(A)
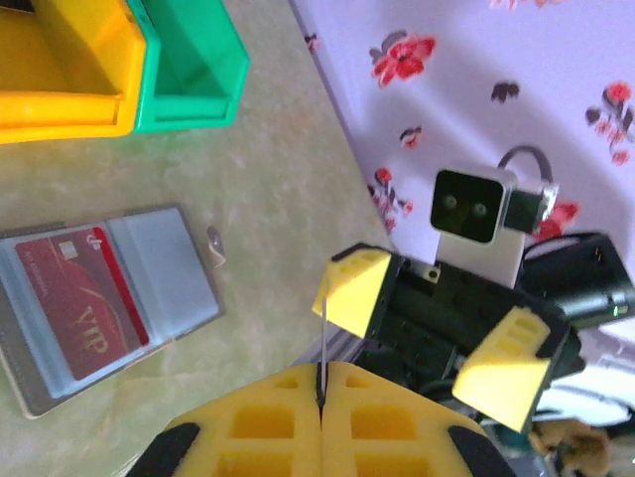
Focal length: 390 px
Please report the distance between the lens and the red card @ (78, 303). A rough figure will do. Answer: 9 inches.
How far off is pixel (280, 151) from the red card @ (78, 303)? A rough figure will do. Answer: 13 inches.
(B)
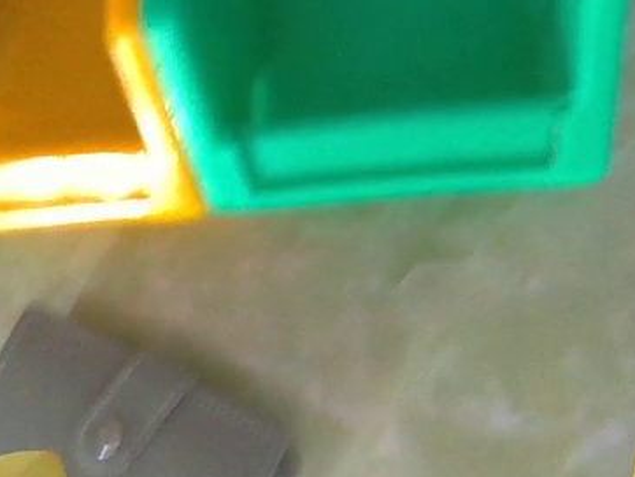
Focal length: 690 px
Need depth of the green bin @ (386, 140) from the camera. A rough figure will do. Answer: 8 inches.
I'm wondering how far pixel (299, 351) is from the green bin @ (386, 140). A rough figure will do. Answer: 3 inches.
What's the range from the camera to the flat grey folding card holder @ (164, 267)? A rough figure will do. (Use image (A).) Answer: 12 inches.
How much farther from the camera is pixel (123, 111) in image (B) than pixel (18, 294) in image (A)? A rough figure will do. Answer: 2 inches.
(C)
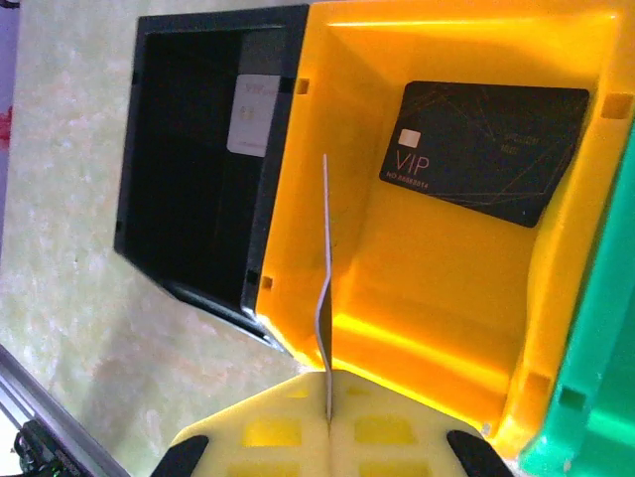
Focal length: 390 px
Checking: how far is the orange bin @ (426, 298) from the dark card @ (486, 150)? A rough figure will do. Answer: 3 inches.
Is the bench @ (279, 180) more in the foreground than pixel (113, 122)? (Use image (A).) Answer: No.
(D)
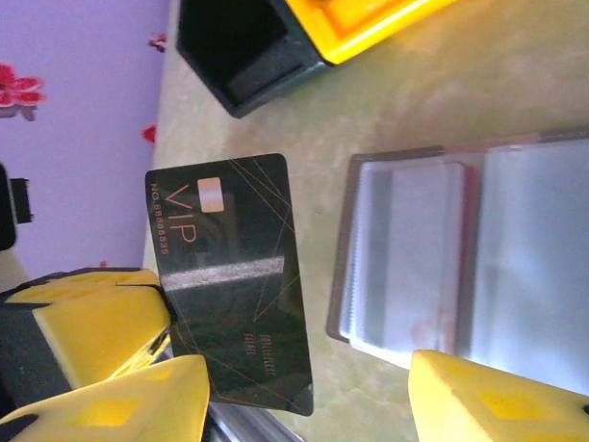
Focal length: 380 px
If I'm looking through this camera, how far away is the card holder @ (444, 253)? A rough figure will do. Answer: 6 inches.
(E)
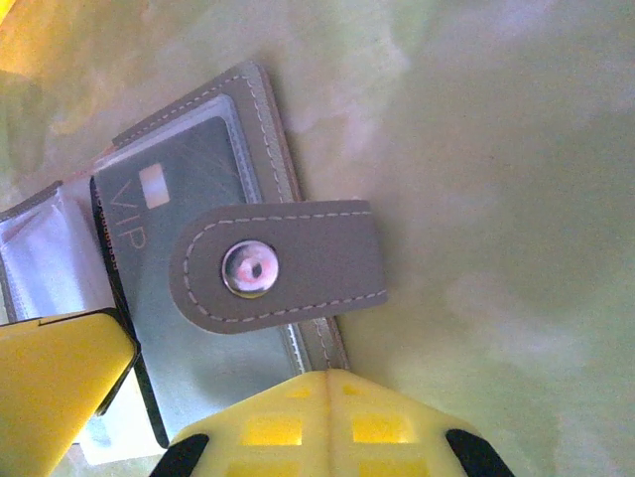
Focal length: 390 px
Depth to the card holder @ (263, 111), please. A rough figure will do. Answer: 4 inches.
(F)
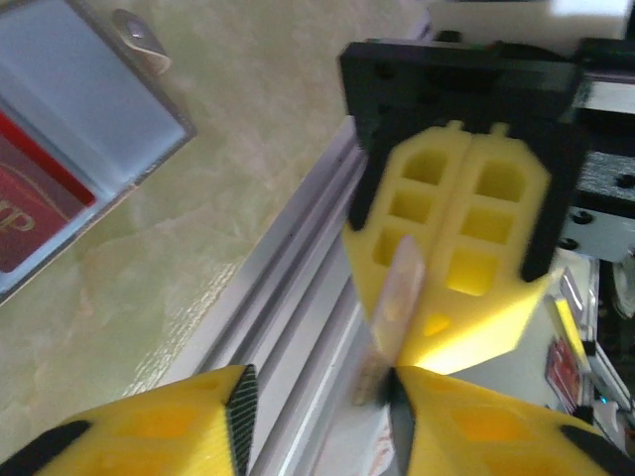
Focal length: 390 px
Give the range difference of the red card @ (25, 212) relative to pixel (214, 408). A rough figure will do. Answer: 4 inches.
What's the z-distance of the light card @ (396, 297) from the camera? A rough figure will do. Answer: 3 inches.
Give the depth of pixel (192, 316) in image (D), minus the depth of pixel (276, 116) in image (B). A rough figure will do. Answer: -4 inches.
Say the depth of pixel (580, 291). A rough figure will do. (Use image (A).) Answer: 10 inches.
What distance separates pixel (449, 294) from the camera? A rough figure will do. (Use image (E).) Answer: 3 inches.
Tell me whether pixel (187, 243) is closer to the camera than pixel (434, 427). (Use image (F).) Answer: No.
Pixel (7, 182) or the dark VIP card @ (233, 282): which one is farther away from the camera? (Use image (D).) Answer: Pixel (7, 182).
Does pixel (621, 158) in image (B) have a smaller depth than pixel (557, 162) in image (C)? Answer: No.
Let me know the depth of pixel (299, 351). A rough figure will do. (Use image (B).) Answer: 9 inches.
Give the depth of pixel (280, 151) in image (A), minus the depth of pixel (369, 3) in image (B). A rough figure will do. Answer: 10 inches.
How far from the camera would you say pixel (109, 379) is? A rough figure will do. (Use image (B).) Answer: 9 inches.
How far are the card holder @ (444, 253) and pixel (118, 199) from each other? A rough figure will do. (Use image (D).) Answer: 26 inches.
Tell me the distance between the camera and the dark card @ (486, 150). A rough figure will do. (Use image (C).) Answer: 8 inches.
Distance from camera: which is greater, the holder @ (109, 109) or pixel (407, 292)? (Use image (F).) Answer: The holder @ (109, 109).
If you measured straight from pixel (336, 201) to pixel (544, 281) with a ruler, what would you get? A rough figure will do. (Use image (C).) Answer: 4 inches.
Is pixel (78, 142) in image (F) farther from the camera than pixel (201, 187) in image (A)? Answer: No.
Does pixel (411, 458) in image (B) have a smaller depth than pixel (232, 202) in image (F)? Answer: Yes.
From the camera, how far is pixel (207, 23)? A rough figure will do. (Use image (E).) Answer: 4 inches.
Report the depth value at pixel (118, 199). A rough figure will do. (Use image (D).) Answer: 27 inches.
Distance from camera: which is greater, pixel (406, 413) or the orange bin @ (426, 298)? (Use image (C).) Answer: The orange bin @ (426, 298).
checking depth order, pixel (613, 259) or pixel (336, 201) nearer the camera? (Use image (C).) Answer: Pixel (613, 259).
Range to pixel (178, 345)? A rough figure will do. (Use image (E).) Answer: 4 inches.
